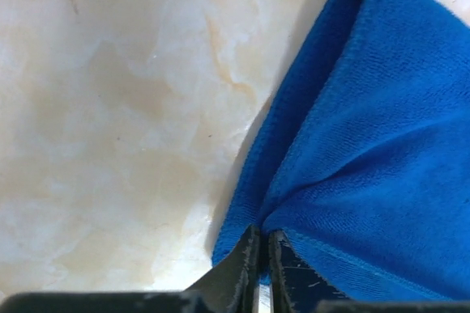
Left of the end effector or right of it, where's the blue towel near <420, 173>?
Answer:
right
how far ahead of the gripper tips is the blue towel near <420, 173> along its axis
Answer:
4.3 centimetres
